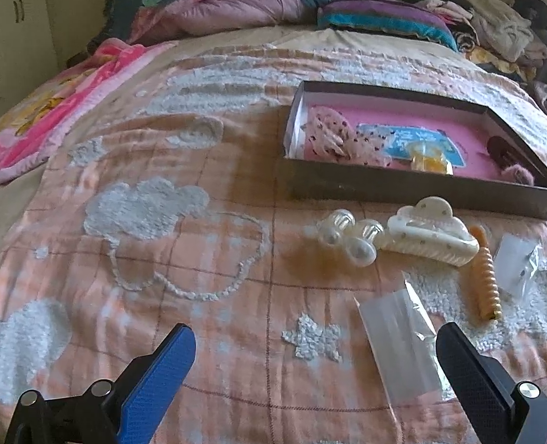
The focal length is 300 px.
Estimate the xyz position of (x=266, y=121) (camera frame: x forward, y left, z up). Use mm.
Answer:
(369, 12, 130)

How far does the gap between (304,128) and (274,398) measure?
22.7cm

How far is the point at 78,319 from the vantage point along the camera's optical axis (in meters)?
0.186

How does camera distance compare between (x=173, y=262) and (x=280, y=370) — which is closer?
(x=280, y=370)

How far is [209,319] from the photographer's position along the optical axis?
18.3cm

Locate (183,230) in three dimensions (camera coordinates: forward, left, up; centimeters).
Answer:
(23.4, 7.4, -0.6)

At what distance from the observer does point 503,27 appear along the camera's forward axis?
102.9 cm

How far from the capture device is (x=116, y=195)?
0.284m

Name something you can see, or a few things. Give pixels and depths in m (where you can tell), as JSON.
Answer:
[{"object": "clear plastic bag", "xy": [404, 349]}, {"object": "pink blanket", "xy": [25, 132]}, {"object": "dark open box", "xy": [416, 190], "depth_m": 0.231}, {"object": "white earring card", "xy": [517, 265], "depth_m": 0.190}, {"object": "orange spiral clip", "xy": [486, 284], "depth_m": 0.172}]

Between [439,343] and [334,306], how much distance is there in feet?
0.302

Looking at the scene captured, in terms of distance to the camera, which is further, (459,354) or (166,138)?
(166,138)

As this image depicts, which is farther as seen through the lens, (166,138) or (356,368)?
(166,138)

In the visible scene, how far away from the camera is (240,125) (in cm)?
35.3

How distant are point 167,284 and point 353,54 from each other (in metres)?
0.699

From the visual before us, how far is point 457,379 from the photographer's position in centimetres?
7.7

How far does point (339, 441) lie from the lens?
12.9 cm

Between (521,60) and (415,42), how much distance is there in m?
0.932

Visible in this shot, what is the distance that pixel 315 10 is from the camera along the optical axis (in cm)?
108.5
